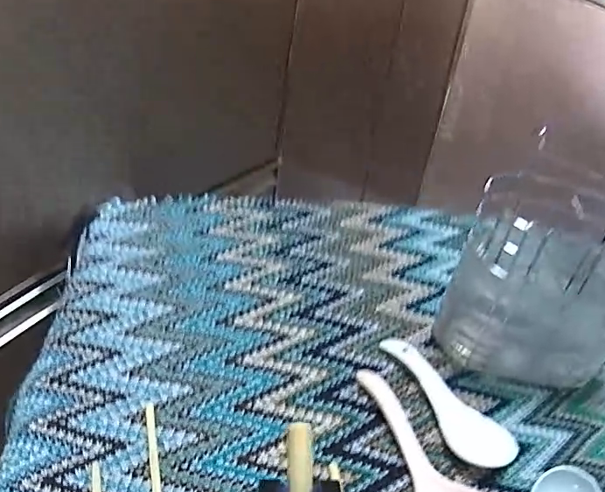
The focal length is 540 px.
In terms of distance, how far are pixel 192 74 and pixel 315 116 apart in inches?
10.58

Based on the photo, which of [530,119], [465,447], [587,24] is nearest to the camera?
[465,447]

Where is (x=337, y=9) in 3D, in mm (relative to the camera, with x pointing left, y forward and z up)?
(-46, 676, 323)

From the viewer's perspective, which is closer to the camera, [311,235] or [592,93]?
[311,235]

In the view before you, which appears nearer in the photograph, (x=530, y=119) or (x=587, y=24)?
(x=587, y=24)

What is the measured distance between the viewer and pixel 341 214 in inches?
20.75

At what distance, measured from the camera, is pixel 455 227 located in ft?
1.769

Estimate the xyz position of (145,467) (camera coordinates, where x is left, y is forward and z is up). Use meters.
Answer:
(0.094, 0.288, -0.127)

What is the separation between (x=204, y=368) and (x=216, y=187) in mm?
332

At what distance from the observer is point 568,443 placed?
0.337 meters

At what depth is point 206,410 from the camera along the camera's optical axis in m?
0.328

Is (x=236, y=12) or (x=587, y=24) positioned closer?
(x=236, y=12)

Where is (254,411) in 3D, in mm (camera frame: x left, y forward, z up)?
(31, 332, -105)

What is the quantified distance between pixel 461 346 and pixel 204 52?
1.239 ft

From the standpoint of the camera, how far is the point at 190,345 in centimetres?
37.2

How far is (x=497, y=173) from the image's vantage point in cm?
116.3

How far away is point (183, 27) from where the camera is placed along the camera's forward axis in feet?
1.588

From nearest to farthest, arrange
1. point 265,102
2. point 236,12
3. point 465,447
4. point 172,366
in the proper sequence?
point 465,447
point 172,366
point 236,12
point 265,102

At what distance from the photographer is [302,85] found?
69.9 cm

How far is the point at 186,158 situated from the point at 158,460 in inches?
14.40

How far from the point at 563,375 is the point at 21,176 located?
1.512 ft

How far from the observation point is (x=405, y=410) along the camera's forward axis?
1.136 ft

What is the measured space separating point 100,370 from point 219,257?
150 millimetres
